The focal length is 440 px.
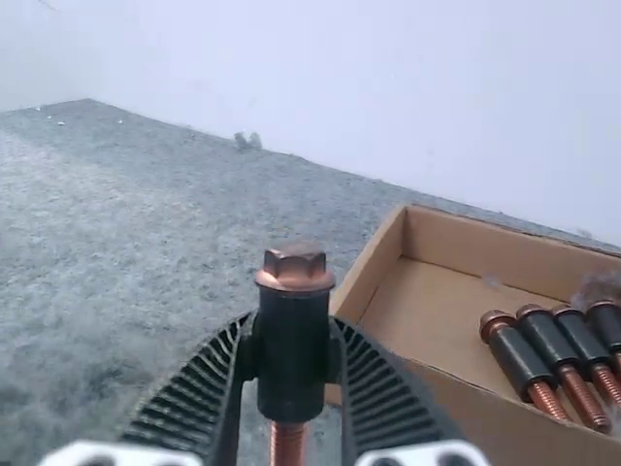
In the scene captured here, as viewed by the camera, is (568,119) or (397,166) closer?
(568,119)

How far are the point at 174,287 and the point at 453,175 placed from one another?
28.3cm

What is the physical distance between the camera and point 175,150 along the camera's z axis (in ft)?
1.562

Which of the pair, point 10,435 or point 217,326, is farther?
point 217,326

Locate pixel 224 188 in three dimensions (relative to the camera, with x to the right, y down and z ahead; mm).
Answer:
(-87, -41, 400)

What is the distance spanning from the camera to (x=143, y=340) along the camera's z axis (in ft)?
0.731

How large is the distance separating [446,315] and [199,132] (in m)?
0.400

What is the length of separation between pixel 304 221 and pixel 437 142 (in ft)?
0.525

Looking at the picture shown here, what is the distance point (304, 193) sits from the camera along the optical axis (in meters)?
0.410

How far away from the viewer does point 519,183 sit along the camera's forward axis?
1.304 ft

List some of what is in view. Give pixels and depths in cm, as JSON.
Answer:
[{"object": "white wall", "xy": [389, 87], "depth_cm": 42.3}]

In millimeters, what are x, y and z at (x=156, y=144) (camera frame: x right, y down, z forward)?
(-181, -99, 486)

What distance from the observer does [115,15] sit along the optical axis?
549mm

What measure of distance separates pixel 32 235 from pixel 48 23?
1.540 ft

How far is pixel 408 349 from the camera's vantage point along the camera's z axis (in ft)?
0.767

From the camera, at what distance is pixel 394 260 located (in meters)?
0.301

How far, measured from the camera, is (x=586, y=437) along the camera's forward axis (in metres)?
0.161

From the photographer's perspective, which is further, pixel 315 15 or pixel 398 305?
pixel 315 15
